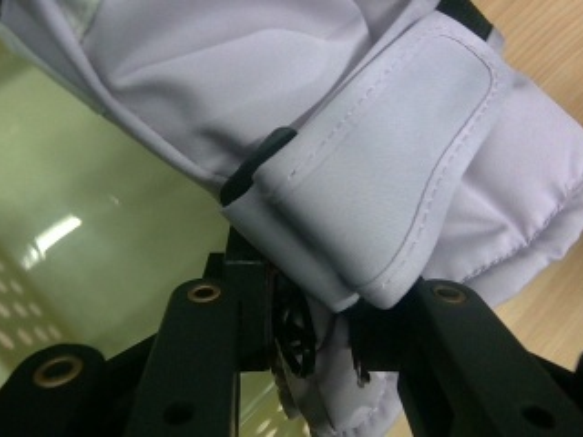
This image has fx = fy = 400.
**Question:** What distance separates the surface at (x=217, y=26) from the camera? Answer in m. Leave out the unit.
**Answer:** 0.077

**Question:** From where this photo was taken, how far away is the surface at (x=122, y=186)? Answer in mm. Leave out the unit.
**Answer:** 227

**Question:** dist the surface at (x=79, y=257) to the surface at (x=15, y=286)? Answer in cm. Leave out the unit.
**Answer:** 3.4

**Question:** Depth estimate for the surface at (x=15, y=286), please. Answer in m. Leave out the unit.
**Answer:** 0.188

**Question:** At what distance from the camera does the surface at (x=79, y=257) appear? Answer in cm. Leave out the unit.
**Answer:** 21.2

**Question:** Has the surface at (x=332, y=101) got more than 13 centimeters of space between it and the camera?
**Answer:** No

